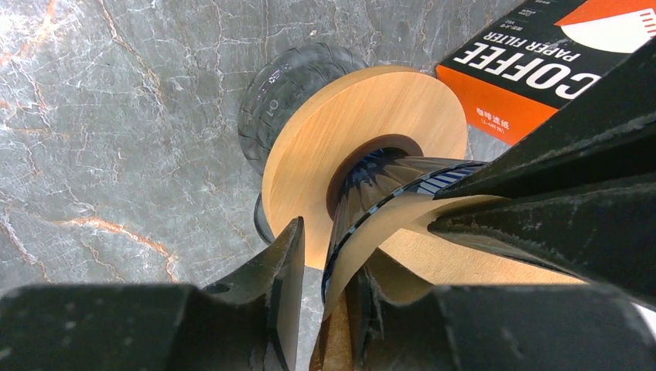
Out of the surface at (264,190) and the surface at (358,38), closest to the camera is the surface at (264,190).
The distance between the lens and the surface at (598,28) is 240 mm.
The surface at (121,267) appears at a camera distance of 260 mm.
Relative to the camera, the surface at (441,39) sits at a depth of 278 mm.
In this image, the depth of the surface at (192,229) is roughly 270 mm.
